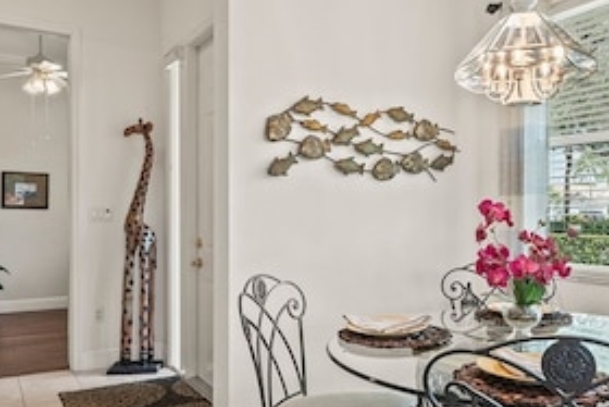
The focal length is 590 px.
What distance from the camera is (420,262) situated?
3.69m

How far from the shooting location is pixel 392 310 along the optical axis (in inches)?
139

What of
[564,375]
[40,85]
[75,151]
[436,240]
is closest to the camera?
[564,375]

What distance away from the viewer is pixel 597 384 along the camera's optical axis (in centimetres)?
118

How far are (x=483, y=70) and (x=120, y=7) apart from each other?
353cm

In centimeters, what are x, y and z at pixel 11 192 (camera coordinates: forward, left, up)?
(768, 350, 12)

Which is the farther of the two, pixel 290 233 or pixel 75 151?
pixel 75 151

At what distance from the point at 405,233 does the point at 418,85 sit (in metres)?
0.94

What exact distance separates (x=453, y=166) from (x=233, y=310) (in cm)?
173

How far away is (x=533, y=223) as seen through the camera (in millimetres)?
3461

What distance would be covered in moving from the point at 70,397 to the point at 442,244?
261cm

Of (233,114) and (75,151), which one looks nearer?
(233,114)

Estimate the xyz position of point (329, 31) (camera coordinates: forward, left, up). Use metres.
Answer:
(3.42, -0.16, 0.98)

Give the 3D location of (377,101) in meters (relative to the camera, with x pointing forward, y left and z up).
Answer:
(3.57, -0.46, 0.61)

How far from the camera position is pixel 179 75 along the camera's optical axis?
466 centimetres

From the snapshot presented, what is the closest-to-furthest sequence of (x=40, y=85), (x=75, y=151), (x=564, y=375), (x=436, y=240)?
(x=564, y=375)
(x=436, y=240)
(x=75, y=151)
(x=40, y=85)

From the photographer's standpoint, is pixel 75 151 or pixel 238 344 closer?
pixel 238 344

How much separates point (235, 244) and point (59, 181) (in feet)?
18.4

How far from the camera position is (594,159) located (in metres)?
3.21

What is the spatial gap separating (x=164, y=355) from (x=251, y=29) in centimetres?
284

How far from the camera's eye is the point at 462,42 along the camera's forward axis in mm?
3915

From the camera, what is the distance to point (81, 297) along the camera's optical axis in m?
4.71

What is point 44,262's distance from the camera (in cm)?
784
